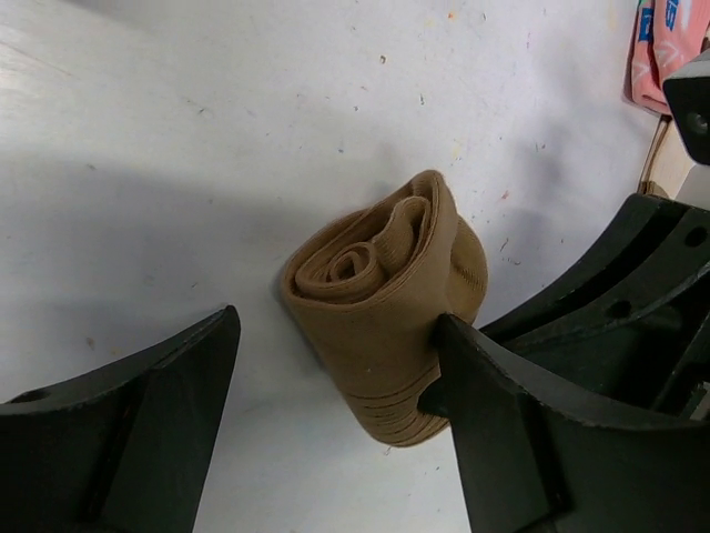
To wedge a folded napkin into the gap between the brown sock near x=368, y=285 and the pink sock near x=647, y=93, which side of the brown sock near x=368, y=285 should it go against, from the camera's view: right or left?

right

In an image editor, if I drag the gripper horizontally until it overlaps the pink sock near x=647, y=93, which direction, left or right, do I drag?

right

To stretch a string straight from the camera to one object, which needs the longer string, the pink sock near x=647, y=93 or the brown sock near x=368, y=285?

the pink sock

